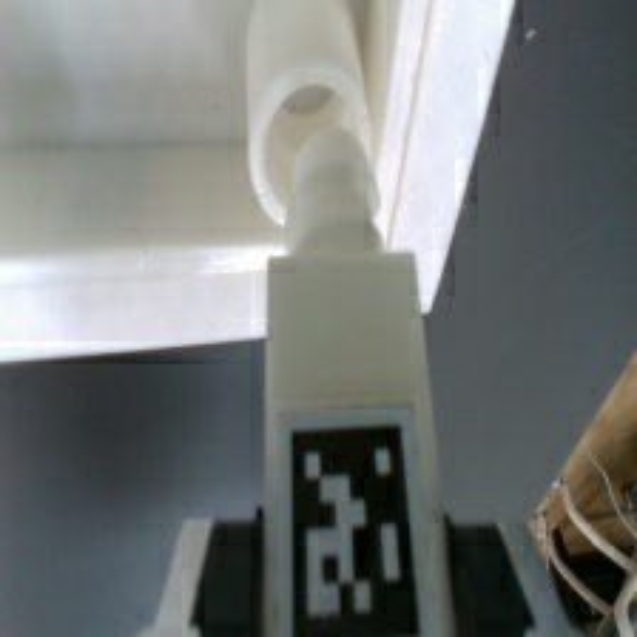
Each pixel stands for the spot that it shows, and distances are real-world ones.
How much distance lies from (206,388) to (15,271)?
0.313 ft

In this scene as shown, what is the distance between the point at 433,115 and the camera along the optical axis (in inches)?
4.78

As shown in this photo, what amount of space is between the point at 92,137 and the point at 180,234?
3.6 centimetres

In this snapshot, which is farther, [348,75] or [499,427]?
[499,427]

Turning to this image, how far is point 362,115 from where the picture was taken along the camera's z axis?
0.394 feet

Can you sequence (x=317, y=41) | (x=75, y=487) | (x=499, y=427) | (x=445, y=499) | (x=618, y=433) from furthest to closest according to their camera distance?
(x=618, y=433), (x=445, y=499), (x=499, y=427), (x=75, y=487), (x=317, y=41)

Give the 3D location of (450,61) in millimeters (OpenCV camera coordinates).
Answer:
(32, -36, 115)

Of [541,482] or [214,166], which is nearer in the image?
[214,166]

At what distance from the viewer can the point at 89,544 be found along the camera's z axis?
27.2cm

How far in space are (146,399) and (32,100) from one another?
0.325 feet

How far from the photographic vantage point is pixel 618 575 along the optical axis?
241.0cm

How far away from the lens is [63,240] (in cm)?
13.0

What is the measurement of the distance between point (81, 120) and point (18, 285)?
0.03 m

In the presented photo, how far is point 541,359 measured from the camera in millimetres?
243

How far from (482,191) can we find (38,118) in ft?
0.51

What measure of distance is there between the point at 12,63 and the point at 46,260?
33 millimetres

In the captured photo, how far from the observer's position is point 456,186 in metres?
0.14

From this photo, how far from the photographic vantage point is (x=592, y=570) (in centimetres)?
252.3

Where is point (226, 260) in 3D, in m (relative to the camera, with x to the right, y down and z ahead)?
(-0.029, -0.009, 0.136)

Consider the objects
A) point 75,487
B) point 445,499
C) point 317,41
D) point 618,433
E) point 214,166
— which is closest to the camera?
point 317,41

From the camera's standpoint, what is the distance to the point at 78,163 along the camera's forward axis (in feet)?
0.46

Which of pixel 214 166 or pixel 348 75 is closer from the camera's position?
pixel 348 75

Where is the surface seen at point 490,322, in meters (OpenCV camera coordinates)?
(0.082, 0.003, 0.222)
